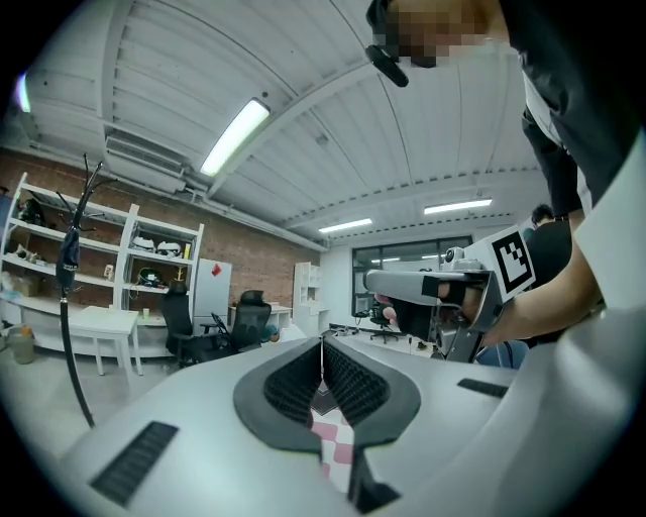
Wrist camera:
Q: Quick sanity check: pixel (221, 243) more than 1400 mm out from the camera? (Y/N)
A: Y
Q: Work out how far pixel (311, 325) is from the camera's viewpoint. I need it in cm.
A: 385.7
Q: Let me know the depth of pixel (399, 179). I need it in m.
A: 2.186
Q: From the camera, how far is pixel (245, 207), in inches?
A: 127.9
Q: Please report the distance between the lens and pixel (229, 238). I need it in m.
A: 2.929
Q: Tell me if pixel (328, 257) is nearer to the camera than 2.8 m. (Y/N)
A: N
